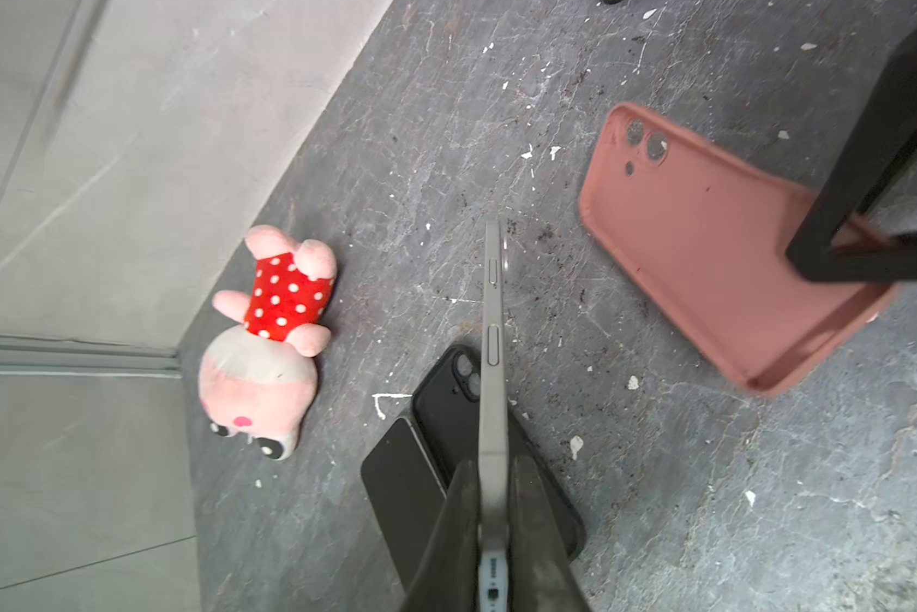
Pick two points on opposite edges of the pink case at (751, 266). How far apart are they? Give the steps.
Physical size ≈ 14.8 cm
Edge pixels: (608, 117), (832, 351)
Size in the image = √((832 − 608)² + (351 − 117)²) = 324 px
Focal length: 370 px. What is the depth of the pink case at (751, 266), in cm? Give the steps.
Distance = focal length × physical size ÷ size in the image = 370 × 14.8 ÷ 324 = 16.9 cm
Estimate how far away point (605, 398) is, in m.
0.227
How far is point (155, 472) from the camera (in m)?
0.539
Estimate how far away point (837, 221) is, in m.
0.126
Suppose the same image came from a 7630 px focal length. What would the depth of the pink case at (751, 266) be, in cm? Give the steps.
Distance = focal length × physical size ÷ size in the image = 7630 × 14.8 ÷ 324 = 348.5 cm
